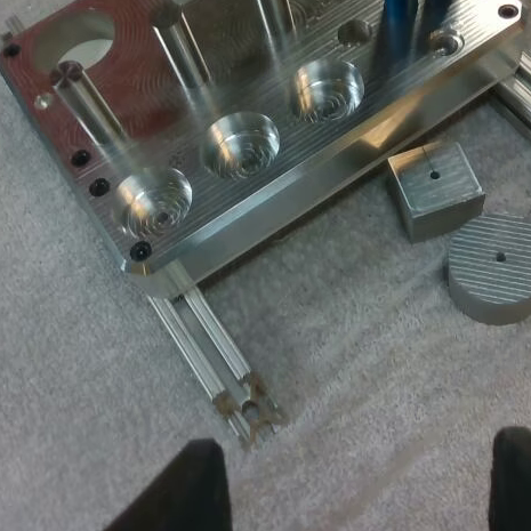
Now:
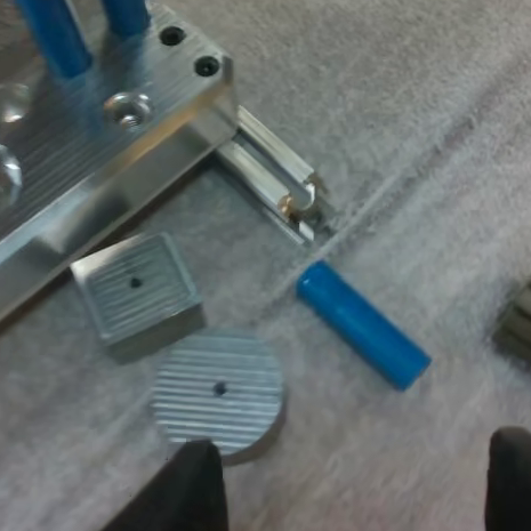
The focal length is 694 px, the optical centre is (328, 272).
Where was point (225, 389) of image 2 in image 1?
[505, 258]
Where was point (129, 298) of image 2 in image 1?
[430, 186]
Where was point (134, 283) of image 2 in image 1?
[433, 176]
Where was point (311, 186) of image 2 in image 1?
out of view
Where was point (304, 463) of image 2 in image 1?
out of view
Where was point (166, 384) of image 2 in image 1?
[458, 248]
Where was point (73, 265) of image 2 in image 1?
[389, 159]
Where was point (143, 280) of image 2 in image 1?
[440, 174]
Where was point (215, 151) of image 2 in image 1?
[498, 84]
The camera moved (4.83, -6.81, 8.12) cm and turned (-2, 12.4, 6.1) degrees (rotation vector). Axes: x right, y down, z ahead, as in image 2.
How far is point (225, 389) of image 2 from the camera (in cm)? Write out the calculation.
Match in image 1: (505, 258)
Lens distortion: small
With the camera's turn undone = (505, 258) rotated by (2, -12.4, -6.1) degrees = (348, 224)
Disparity in y = 224 − 389 = -165 px
Pixels from centre = 224 − 272 = -48 px
Depth = (focal length × move down − pixels from centre × move ahead) / disparity = (694 × (-6.81) − (-48) × 8.12) / (-165) = (-4726.14 − (-389.76)) / (-165) = -4336.38 / (-165) = 26.3 cm
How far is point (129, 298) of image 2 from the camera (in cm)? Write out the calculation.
Match in image 1: (430, 186)
Lens distortion: small
With the camera's turn undone = (430, 186) rotated by (2, -12.4, -6.1) degrees = (268, 160)
Disparity in x = 268 − 129 = 139 px
Pixels from centre = 268 − 328 = -60 px
Depth = (focal length × move right − pixels from centre × move ahead) / disparity = (694 × 4.83 − (-60) × 8.12) / 139 = (3352.02 − (-487.2)) / 139 = 3839.22 / 139 = 27.6 cm
